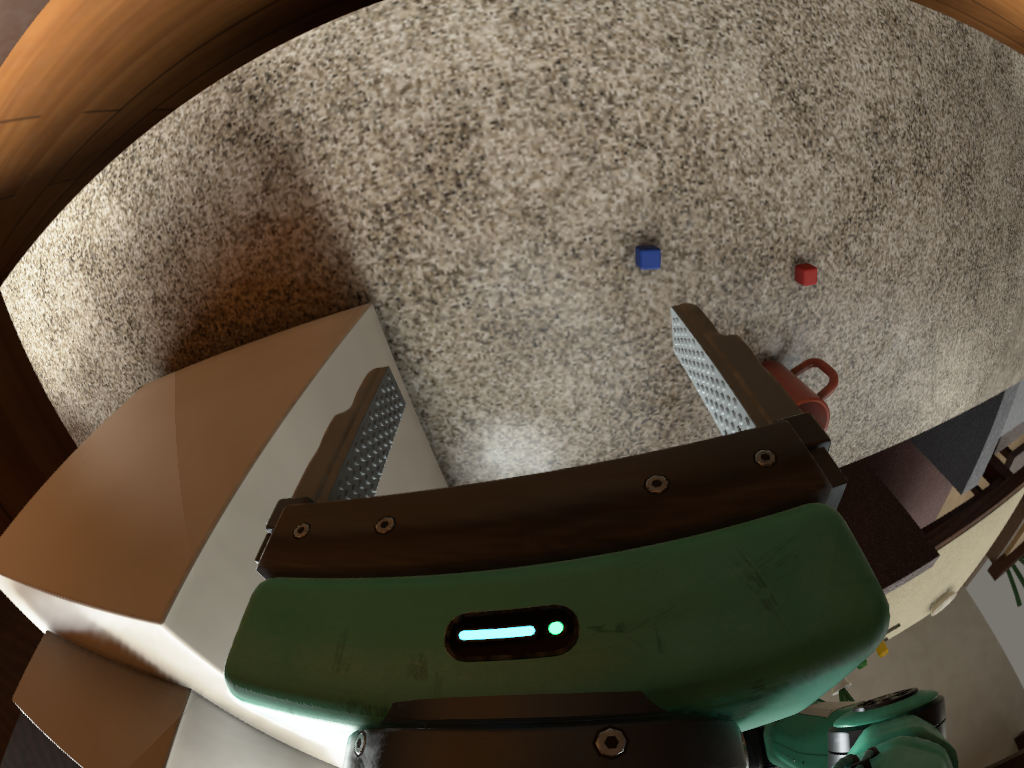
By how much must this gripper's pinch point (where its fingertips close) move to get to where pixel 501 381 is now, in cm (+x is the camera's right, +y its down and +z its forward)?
(-1.8, 0.8, 27.6)

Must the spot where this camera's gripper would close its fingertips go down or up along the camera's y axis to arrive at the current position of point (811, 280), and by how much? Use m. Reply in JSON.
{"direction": "up", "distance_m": 0.098}

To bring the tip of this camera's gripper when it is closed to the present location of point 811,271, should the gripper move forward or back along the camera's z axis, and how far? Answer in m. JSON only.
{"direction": "forward", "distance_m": 0.196}

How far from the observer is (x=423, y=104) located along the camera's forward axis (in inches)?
12.06

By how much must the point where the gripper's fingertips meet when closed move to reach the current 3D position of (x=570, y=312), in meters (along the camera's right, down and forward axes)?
(0.049, -0.058, 0.241)

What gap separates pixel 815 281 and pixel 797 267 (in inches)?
0.98

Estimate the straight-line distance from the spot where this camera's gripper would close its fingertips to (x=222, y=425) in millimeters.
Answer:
198

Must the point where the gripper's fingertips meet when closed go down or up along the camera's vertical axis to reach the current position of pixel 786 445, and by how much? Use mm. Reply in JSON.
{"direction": "down", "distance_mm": 22}

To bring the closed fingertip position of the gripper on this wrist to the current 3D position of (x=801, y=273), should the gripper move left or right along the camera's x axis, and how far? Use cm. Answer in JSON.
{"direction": "right", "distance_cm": 29.4}

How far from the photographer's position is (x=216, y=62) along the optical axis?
27.51 inches

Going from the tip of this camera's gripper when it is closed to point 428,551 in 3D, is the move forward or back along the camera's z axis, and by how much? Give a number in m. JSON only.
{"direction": "back", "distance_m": 0.095}

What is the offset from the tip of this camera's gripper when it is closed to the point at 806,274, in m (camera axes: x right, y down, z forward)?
(0.297, -0.103, 0.198)

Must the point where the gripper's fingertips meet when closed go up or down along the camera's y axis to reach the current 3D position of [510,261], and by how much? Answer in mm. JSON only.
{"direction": "up", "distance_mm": 101}

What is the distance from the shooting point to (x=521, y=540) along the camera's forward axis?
0.067m

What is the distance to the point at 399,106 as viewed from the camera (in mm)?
306

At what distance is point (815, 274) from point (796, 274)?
0.072 feet

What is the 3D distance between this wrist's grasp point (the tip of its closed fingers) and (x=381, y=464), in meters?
0.069

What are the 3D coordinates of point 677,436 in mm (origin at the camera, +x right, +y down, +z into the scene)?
(197, 62, 482)

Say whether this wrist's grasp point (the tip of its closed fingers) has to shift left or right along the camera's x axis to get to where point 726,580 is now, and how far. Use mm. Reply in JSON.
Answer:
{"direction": "right", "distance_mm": 22}

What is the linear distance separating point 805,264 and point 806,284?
2.3 cm
